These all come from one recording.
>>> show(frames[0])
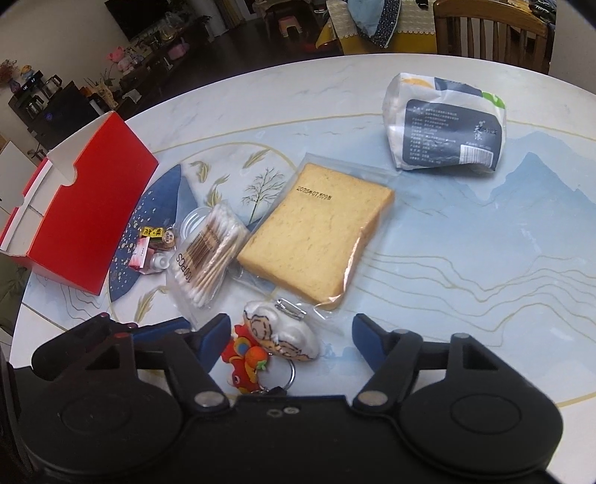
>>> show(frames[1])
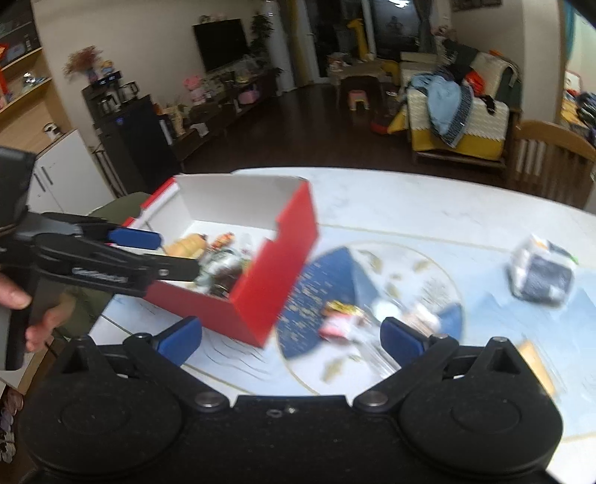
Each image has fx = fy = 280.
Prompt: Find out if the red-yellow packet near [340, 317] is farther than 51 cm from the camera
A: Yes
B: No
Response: B

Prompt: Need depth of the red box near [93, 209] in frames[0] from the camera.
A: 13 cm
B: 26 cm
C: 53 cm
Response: B

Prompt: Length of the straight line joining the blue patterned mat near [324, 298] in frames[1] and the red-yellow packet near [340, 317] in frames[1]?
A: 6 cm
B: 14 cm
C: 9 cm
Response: A

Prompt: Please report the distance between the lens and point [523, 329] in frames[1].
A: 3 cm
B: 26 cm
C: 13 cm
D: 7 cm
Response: B

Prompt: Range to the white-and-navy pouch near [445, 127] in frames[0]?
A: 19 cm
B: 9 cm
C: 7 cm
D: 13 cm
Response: A

